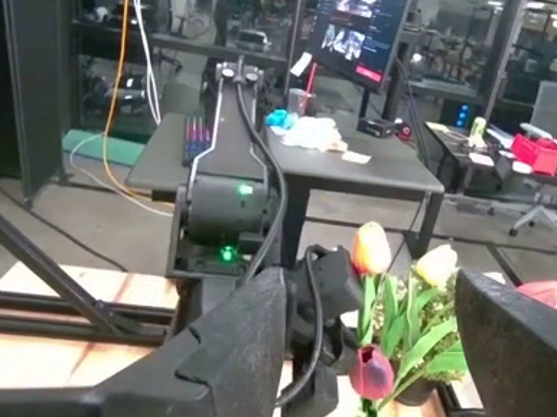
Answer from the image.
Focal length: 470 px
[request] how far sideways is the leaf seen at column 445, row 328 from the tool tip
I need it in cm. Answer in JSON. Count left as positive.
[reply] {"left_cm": -10.8}
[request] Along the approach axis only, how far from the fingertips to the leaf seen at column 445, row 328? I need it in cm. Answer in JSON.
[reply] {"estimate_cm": 32.8}
